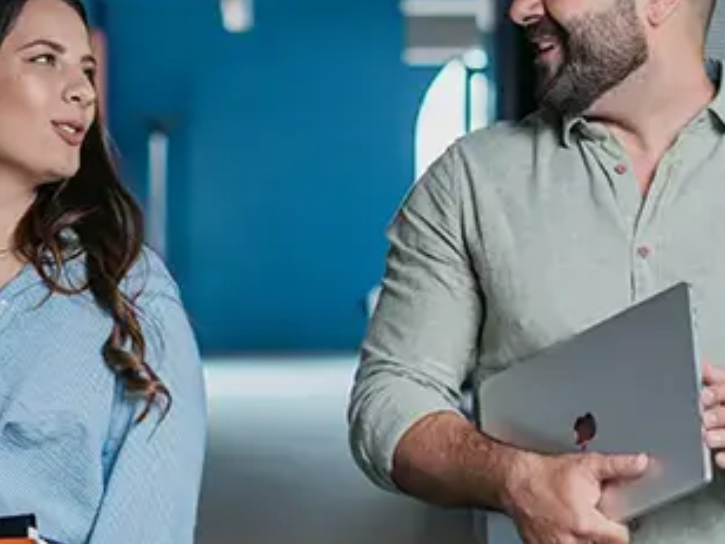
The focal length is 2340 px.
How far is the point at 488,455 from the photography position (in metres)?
2.15

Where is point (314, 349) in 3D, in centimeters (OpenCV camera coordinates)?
(-43, 69, 2077)

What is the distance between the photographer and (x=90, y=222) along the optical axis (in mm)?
2277

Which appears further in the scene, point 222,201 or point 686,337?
point 222,201

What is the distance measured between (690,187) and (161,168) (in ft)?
60.0

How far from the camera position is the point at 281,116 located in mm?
20943

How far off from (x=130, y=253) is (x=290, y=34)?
61.9 feet

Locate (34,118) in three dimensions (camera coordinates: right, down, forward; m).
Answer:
(-0.31, -0.15, 2.23)

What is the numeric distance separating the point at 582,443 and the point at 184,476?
37 cm

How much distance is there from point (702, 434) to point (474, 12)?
18299 millimetres

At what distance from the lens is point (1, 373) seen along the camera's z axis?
2.14 m

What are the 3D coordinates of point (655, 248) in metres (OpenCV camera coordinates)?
(0.28, -0.02, 2.25)

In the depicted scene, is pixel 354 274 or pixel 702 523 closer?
pixel 702 523

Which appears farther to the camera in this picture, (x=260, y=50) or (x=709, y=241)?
(x=260, y=50)

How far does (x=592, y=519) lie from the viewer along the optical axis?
205cm

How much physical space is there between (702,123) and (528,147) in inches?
6.8

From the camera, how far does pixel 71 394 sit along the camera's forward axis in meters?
2.14

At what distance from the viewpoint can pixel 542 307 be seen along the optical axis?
2256 millimetres

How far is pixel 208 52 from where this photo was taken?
69.1 feet

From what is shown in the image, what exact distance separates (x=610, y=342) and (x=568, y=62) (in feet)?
1.09

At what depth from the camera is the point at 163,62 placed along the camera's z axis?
20998 millimetres
